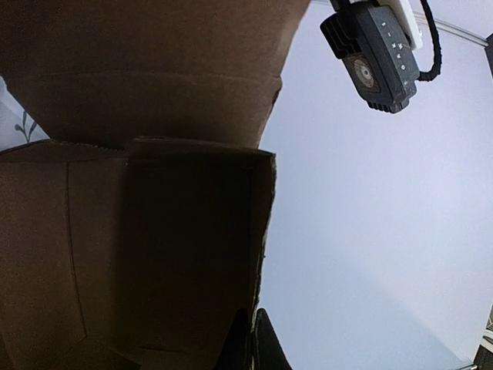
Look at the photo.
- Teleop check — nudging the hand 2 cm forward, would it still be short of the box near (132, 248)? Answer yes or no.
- Yes.
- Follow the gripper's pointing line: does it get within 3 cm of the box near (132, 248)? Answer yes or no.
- No.
